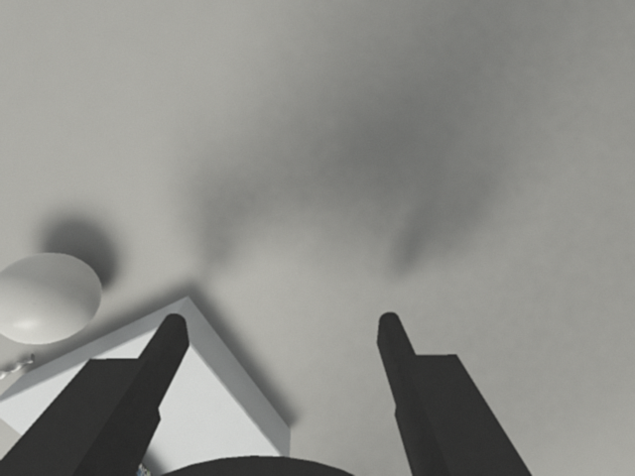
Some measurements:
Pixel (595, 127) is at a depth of 0.155 m.
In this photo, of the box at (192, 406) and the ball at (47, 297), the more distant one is the box.
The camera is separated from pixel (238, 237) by 0.170 m.
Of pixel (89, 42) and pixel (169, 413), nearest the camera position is pixel (89, 42).
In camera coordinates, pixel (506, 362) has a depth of 0.207 m.
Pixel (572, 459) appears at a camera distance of 0.243 m.
